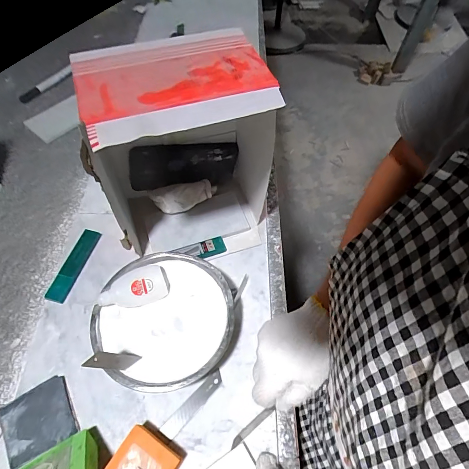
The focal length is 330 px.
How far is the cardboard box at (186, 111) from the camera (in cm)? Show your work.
Endpoints: (179, 36), (179, 248)
Real size ≈ 27.2 cm
Size in the image = 248 - 36 = 212 px
Depth = focal length * real size / size in the image = 330 * 27.2 / 212 = 42.3 cm
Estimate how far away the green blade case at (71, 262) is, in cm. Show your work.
Endpoints: (93, 230), (52, 301)
Real size ≈ 11.8 cm
Size in the image = sqrt((93 - 52)^2 + (301 - 230)^2) = 82 px
Depth = focal length * real size / size in the image = 330 * 11.8 / 82 = 47.5 cm
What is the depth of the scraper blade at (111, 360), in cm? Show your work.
Endpoints: (84, 361), (138, 360)
Real size ≈ 5.7 cm
Size in the image = sqrt((138 - 84)^2 + (361 - 360)^2) = 54 px
Depth = focal length * real size / size in the image = 330 * 5.7 / 54 = 34.8 cm
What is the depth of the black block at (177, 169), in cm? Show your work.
Endpoints: (128, 169), (237, 160)
Real size ≈ 16.4 cm
Size in the image = sqrt((237 - 128)^2 + (169 - 160)^2) = 109 px
Depth = focal length * real size / size in the image = 330 * 16.4 / 109 = 49.7 cm
